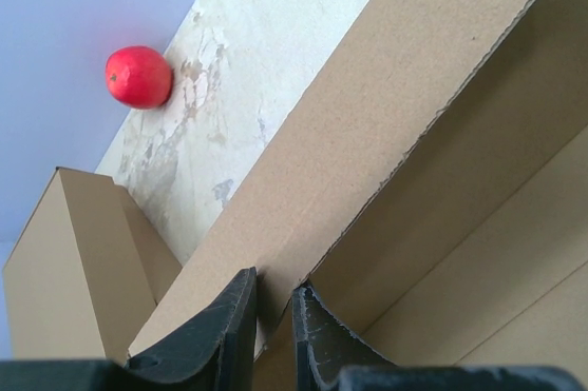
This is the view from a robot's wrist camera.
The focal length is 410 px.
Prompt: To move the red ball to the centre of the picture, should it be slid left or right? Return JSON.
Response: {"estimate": "right"}

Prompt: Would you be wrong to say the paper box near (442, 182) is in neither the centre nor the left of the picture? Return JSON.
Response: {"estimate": "no"}

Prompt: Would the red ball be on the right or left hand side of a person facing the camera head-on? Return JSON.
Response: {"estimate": "right"}

